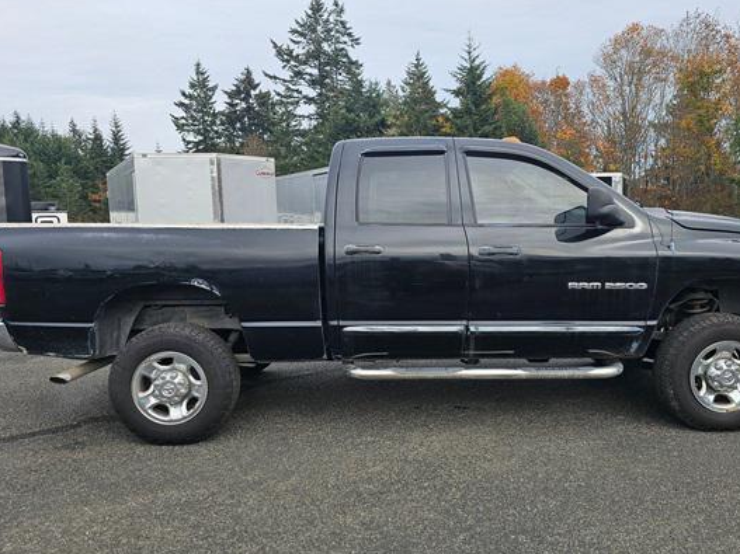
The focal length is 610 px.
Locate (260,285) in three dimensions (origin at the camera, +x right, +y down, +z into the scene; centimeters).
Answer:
(-72, 6, 404)

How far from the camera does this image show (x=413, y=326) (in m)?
4.08

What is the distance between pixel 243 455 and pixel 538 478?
5.93 feet

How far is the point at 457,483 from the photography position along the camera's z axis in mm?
3352

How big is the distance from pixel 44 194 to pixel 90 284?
211 feet

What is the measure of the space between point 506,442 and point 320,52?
59.7m

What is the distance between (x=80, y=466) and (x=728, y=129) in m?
37.2

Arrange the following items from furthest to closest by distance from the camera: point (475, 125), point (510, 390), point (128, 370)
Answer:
point (475, 125) → point (510, 390) → point (128, 370)

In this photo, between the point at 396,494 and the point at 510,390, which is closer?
the point at 396,494

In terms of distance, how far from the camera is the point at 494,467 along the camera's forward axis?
11.6 feet

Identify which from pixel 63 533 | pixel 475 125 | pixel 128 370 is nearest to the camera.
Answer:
pixel 63 533

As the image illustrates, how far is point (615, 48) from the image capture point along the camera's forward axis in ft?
119

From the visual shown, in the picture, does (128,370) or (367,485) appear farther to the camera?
(128,370)

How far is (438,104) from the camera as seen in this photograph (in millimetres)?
36070

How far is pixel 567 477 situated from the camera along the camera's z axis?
337 cm

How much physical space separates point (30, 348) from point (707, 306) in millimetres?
4760

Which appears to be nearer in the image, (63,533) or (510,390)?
(63,533)

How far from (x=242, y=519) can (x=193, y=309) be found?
182 centimetres

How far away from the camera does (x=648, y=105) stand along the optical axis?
1409 inches

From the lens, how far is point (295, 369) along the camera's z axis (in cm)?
605

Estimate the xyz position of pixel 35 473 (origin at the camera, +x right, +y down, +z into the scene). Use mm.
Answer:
(-1984, 1170, 3722)

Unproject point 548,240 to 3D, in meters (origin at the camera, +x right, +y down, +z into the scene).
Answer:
(1.19, -0.24, 3.99)

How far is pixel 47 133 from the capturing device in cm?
7750
